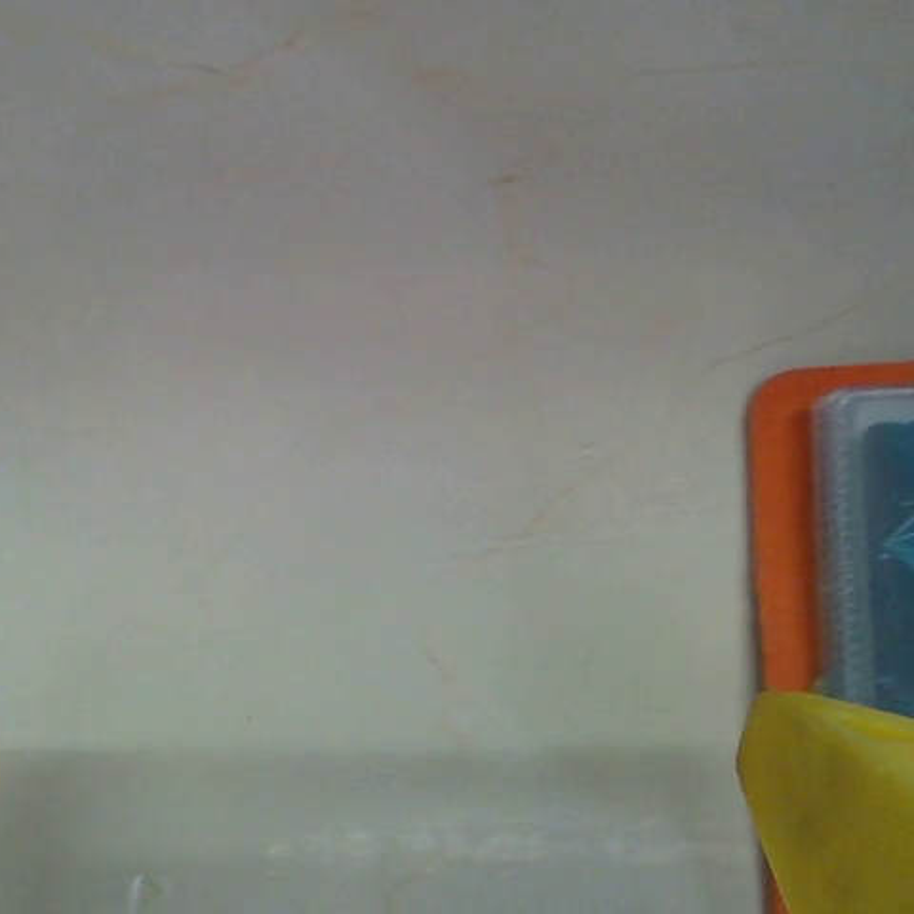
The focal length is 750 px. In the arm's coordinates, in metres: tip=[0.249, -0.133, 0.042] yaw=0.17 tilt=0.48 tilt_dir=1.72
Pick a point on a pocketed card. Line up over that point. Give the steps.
Pocketed card: pixel (886, 442)
Spot straight below the gripper: (362, 677)
Offset right in the image ≈ 0.083 m
Offset up in the image ≈ 0.036 m
Image right, in the arm's axes = (cos(yaw), sin(yaw)) = (cos(0.17), sin(0.17)) = (0.986, 0.169)
Image up, in the arm's axes = (-sin(yaw), cos(yaw)) = (-0.169, 0.986)
Move = offset right · image right + offset up · image up = 0.083 · (0.986, 0.169) + 0.036 · (-0.169, 0.986) = (0.076, 0.050) m
New position = tip + move = (0.249, -0.133) + (0.076, 0.050) = (0.325, -0.083) m
Distance to move = √(0.076² + 0.050²) = 0.091 m
Lined up before moving (within 0.02 m)? 0.091 ≥ 0.02, so no
